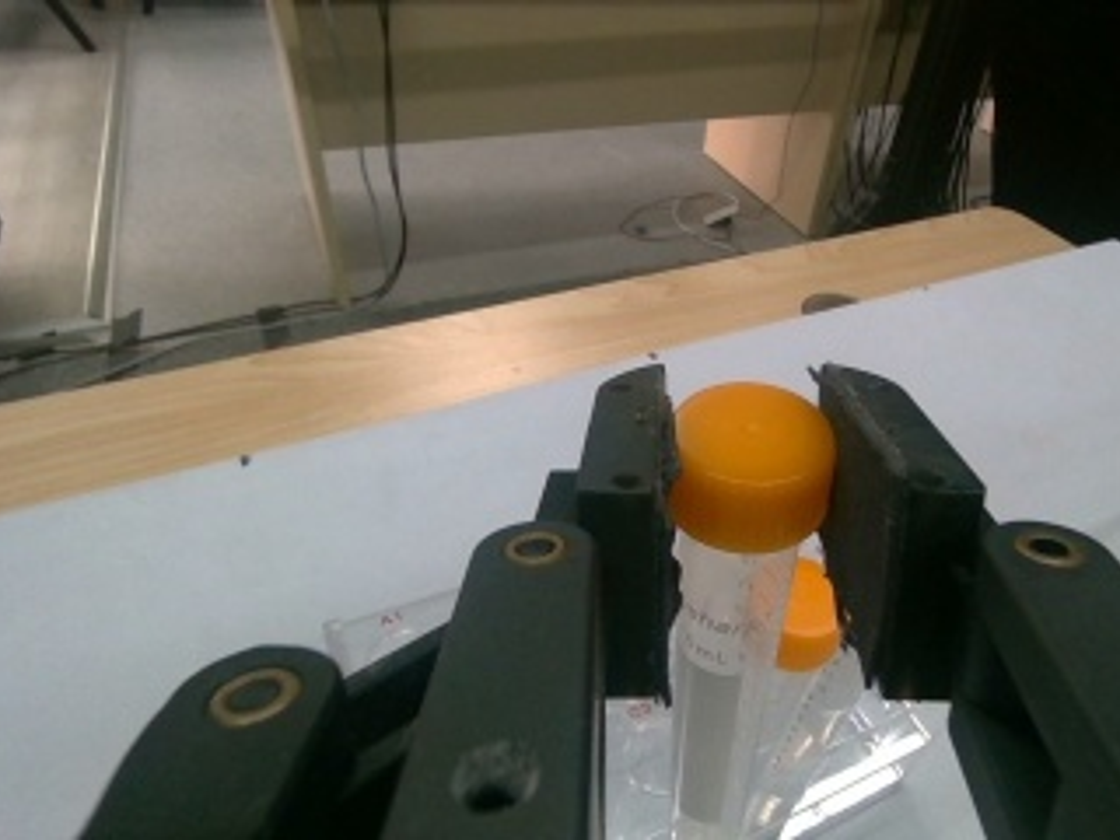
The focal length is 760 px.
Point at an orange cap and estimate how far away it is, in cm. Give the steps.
Location: (810, 628)
Opposite edges: (808, 561), (808, 670)
Size in pixels = 670 - 561 = 109 px
Real size ≈ 2.1 cm
Depth = focal length · real size / size in pixels = 760 · 2.1 / 109 = 14.6 cm
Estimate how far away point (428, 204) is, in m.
1.944
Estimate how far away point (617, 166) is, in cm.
223.0
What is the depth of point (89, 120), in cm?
214.8
